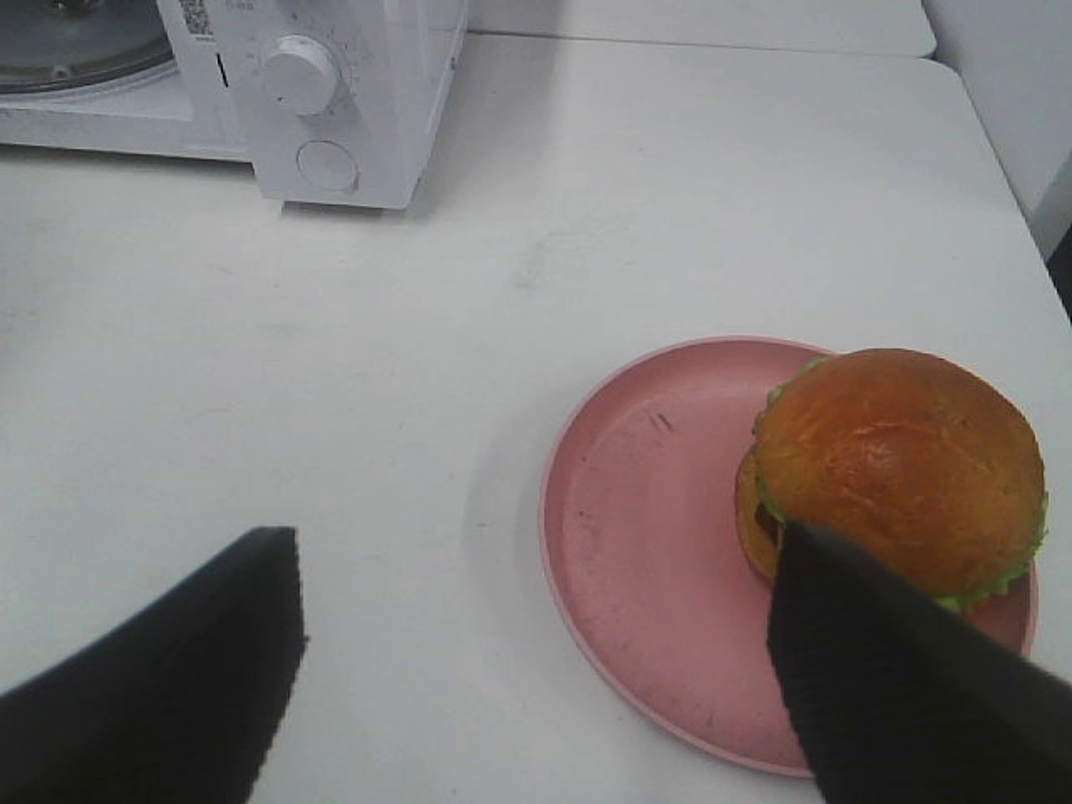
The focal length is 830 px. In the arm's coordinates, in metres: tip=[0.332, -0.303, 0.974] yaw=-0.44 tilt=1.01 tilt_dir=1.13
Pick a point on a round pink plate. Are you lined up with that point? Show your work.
Round pink plate: pixel (645, 505)
Where the gripper would land if lowered vertically: below the picture
Gap right in the picture ≈ 0.061 m
Gap up in the picture ≈ 0.139 m
Picture right, in the arm's axes = (cos(yaw), sin(yaw)) = (cos(-0.44), sin(-0.44)) = (0.905, -0.426)
Picture up, in the arm's axes = (-sin(yaw), cos(yaw)) = (0.426, 0.905)
Move = gap right × picture right + gap up × picture up = 0.061 × (0.905, -0.426) + 0.139 × (0.426, 0.905) = (0.114, 0.100) m
Goal = tip + move = (0.332, -0.303) + (0.114, 0.100) = (0.446, -0.203) m
Distance to move = √(0.114² + 0.100²) = 0.152 m
Lined up (within 0.02 m)? 0.152 ≥ 0.02, so no
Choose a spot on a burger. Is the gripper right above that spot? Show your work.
Burger: pixel (896, 471)
Where the gripper would land if lowered vertically: below the picture
Gap right in the picture ≈ 0.119 m
Gap up in the picture ≈ 0.086 m
Picture right, in the arm's axes = (cos(yaw), sin(yaw)) = (cos(-0.44), sin(-0.44)) = (0.905, -0.426)
Picture up, in the arm's axes = (-sin(yaw), cos(yaw)) = (0.426, 0.905)
Move = gap right × picture right + gap up × picture up = 0.119 × (0.905, -0.426) + 0.086 × (0.426, 0.905) = (0.144, 0.027) m
Goal = tip + move = (0.332, -0.303) + (0.144, 0.027) = (0.476, -0.276) m
Distance to move = √(0.144² + 0.027²) = 0.147 m
Lined up (within 0.02 m)? 0.147 ≥ 0.02, so no
